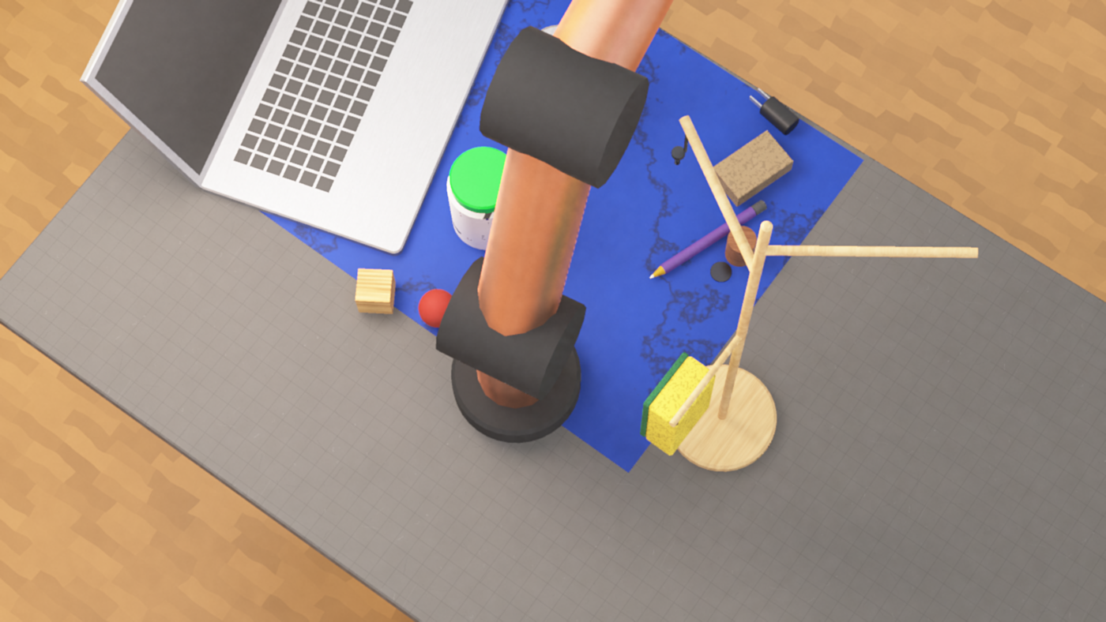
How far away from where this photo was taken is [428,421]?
195.4 centimetres

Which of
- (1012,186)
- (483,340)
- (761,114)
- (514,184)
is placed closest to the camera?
(514,184)

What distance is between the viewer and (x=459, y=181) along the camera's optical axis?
1925 millimetres

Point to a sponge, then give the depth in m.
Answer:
(673, 402), 1.684 m

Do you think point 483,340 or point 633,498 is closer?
point 483,340

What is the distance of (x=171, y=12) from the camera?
1951 mm

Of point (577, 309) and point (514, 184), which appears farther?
point (577, 309)

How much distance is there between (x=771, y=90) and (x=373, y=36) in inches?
43.57

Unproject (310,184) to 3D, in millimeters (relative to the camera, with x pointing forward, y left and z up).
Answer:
(2032, 258, 135)

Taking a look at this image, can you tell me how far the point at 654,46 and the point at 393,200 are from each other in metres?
0.337

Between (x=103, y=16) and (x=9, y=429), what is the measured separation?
27.74 inches

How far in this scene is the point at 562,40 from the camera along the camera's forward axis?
159.2 cm

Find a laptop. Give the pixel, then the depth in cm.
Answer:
(299, 100), 206.6 cm

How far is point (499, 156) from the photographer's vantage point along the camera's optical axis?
1933mm

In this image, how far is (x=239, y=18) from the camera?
6.705ft

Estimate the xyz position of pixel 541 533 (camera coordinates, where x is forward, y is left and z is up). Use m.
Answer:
(1.912, 0.011, -0.223)

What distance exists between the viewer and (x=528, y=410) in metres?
1.920

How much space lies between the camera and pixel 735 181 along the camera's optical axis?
6.610 ft

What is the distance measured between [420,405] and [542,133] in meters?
0.485
